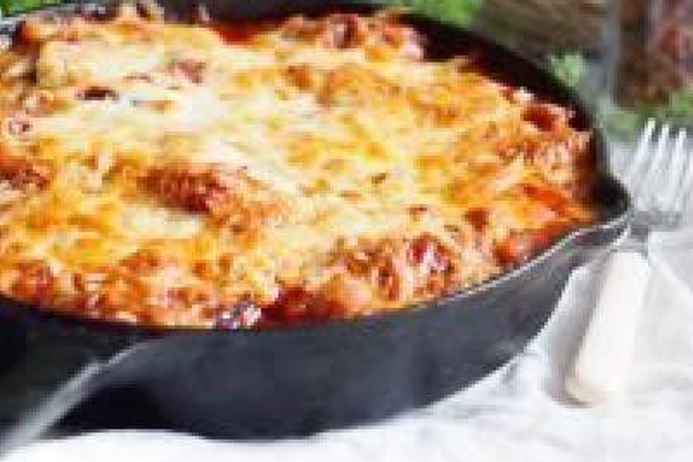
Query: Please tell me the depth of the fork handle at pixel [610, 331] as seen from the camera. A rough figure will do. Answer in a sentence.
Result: The depth is 1.4 m.
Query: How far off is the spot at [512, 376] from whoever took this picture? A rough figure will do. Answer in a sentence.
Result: The spot at [512, 376] sits about 1.4 m away.
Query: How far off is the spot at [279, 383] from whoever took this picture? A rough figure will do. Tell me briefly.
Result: Maybe 1.3 m.
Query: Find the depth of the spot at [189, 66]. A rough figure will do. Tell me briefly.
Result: Estimated at 1.5 m.
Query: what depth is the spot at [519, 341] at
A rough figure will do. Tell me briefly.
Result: Roughly 1.4 m from the viewpoint.
